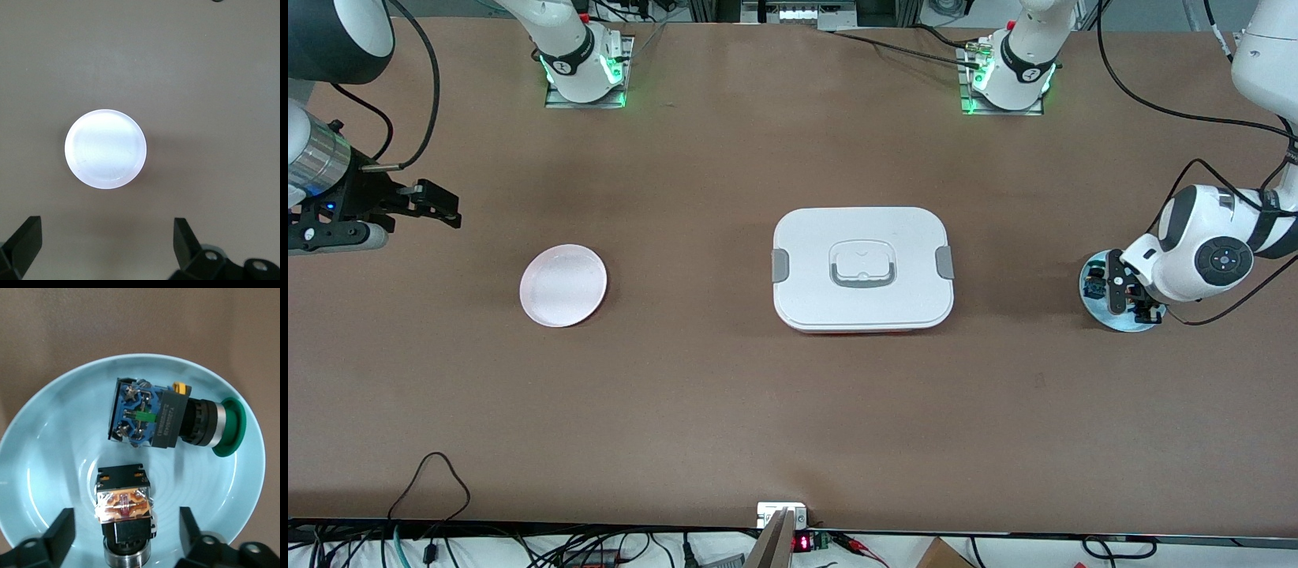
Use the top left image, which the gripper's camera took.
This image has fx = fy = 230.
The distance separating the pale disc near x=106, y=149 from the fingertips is 14.4 inches.
